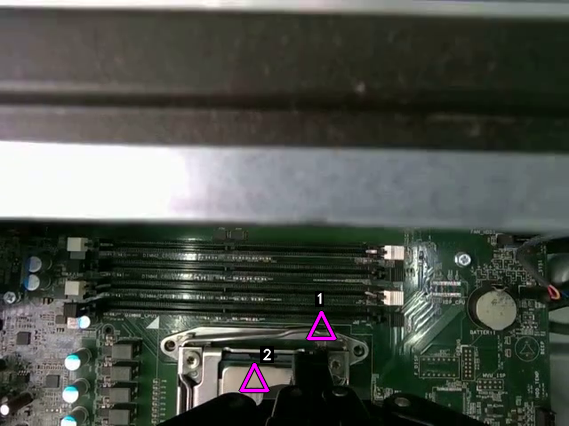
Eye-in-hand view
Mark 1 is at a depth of 17 cm.
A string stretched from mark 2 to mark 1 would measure 4 cm.
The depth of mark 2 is 17 cm.
